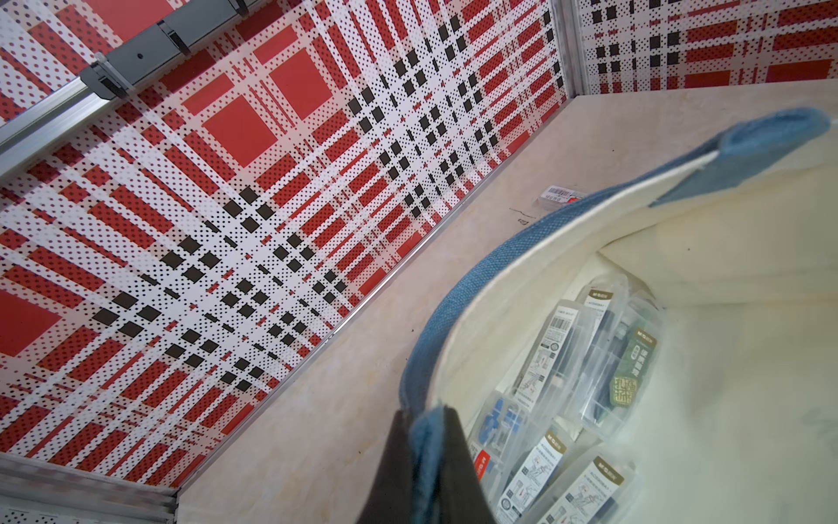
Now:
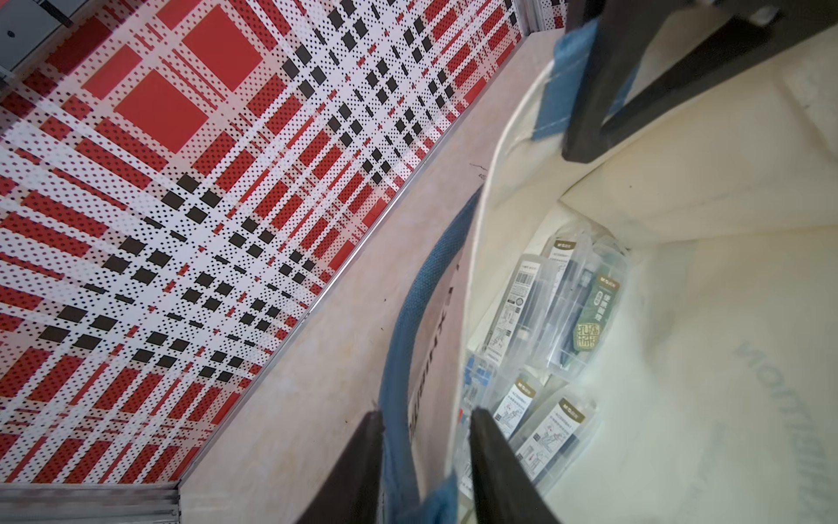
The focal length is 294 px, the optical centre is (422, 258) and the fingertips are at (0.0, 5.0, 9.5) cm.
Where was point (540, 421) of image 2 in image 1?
[572, 479]
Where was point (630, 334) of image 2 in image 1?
[670, 393]
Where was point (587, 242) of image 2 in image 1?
[624, 294]
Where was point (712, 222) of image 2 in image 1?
[769, 289]
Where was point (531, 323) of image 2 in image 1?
[567, 371]
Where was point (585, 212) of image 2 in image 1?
[625, 266]
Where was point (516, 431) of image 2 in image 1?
[545, 489]
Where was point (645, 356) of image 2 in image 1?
[690, 417]
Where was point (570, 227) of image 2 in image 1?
[605, 278]
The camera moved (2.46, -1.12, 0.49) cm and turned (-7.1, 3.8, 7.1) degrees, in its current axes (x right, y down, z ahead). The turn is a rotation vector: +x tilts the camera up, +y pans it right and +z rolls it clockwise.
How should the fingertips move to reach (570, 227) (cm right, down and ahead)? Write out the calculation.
Match in image 1: (605, 278)
Lens distortion: small
Corrected for the turn = (605, 278) rotated by (7.1, -3.8, -7.1) degrees = (578, 221)
Parallax in x = 578 - 570 = 8 px, too small to triangulate
Depth ~ 28.2 cm
Right of the camera ~ 14.2 cm
Down from the camera ~ -2.8 cm
Offset = (right, down, depth) - fingertips = (14.2, -2.8, 28.2) - (0.0, 5.0, 9.5) = (14.2, -7.8, 18.7) cm
If I closed now, would that point be between the fingertips? no
